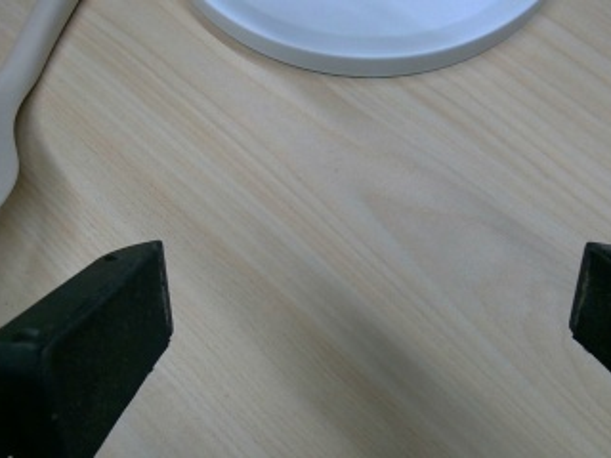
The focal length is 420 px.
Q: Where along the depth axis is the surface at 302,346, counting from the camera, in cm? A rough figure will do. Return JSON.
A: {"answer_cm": 16}
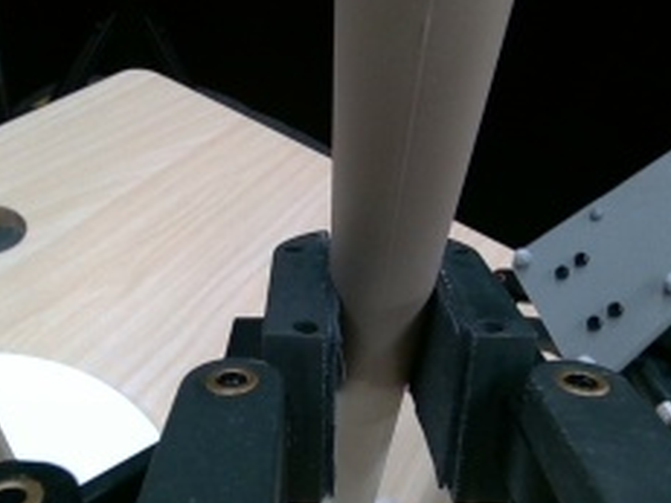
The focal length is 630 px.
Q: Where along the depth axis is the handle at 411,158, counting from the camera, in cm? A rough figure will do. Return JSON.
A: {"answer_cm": 7}
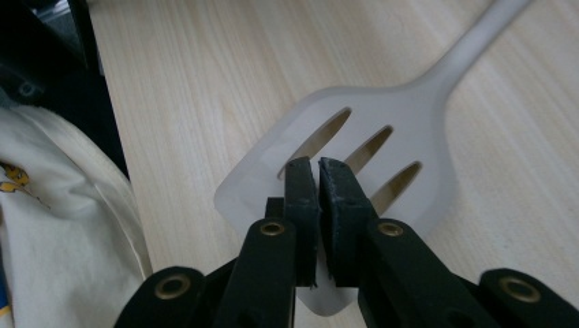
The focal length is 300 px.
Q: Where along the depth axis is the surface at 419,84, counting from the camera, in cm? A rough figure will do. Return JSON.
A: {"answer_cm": 15}
